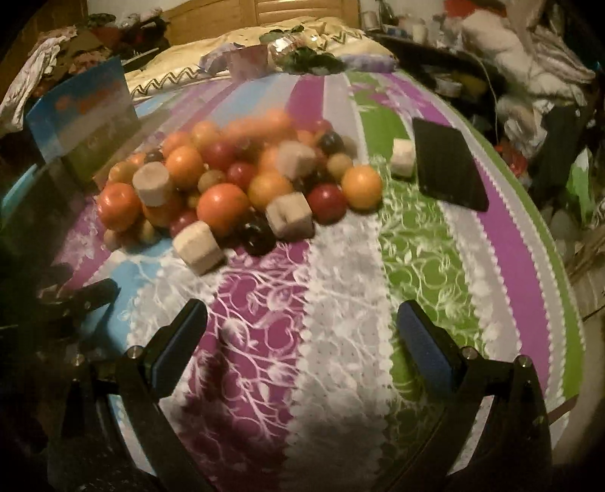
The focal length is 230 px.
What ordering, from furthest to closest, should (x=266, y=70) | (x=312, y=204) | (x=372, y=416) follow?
1. (x=266, y=70)
2. (x=312, y=204)
3. (x=372, y=416)

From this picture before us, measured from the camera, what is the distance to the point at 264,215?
17.1 centimetres

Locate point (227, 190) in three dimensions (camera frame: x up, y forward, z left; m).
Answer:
(0.037, 0.163, 0.052)

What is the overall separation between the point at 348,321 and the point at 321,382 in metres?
0.039

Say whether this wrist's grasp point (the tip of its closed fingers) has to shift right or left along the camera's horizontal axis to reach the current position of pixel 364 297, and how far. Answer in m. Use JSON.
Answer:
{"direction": "right", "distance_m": 0.039}

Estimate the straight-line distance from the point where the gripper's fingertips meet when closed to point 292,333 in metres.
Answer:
0.018

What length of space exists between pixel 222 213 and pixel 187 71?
2.470ft

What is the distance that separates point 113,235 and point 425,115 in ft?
1.427

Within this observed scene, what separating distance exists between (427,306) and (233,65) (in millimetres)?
668

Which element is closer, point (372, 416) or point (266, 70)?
point (372, 416)

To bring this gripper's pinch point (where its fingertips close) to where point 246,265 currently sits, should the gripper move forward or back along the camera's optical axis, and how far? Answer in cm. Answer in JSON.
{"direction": "forward", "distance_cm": 3.3}

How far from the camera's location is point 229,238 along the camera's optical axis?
178 mm

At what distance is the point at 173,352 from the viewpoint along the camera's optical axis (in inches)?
2.85

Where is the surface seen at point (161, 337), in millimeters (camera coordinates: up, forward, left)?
(-38, 74, 54)

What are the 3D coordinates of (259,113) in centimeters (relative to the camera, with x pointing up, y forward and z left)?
(20.1, 32.5, 6.2)

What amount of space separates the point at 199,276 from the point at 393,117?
308mm

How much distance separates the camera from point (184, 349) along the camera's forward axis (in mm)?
82

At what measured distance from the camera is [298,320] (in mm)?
132

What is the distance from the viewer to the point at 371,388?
0.100 m

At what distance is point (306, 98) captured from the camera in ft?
1.132

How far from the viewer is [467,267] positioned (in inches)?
5.32

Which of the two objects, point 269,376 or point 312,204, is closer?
point 269,376

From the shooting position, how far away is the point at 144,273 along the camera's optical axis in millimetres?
160

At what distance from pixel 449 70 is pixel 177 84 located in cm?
127.1

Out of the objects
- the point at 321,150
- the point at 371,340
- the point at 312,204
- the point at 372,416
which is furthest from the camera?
the point at 321,150

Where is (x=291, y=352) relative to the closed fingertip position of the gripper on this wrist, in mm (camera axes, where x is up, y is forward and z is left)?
(-25, -11, 5)
